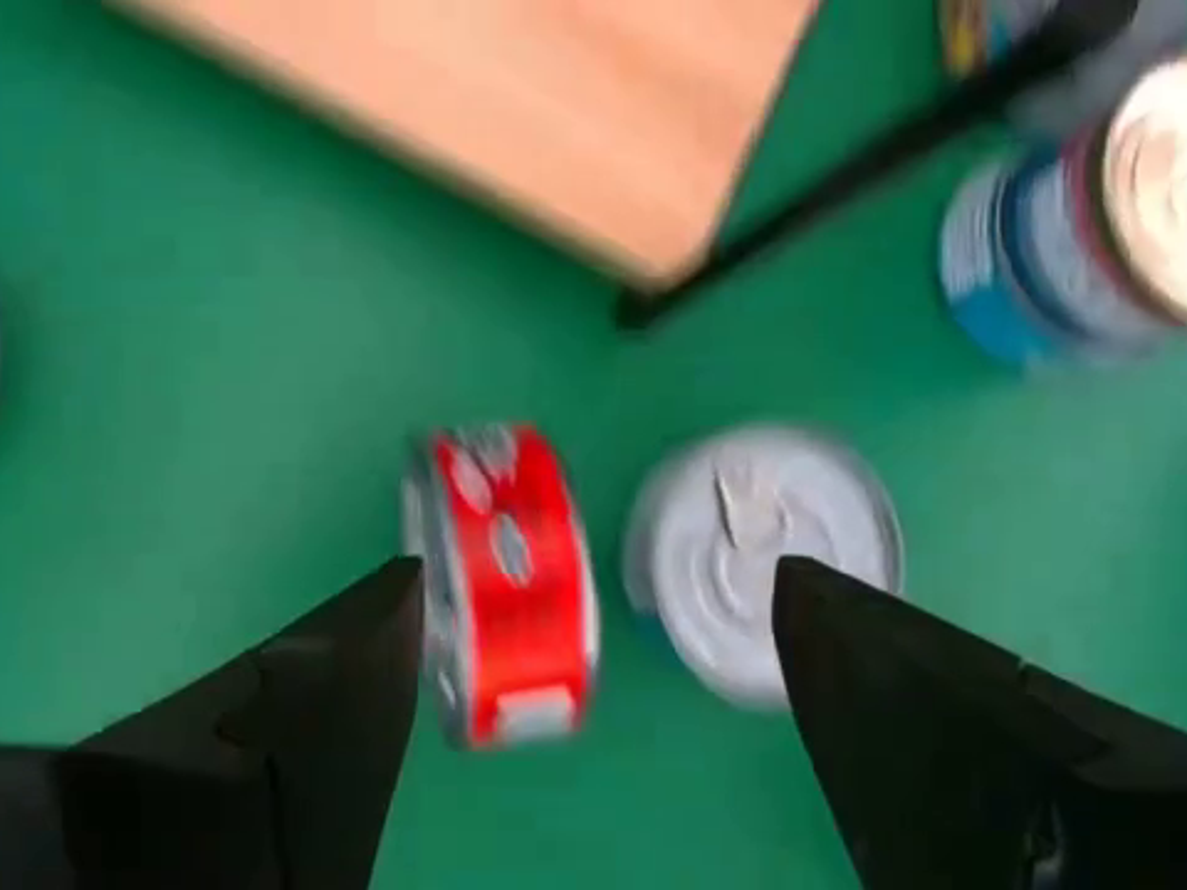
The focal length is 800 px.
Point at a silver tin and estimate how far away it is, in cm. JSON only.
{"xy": [762, 495], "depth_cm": 25.9}
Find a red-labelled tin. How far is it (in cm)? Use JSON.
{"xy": [493, 532], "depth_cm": 18.4}
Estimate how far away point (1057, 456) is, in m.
0.316
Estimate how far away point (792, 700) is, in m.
0.100
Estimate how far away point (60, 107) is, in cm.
24.0
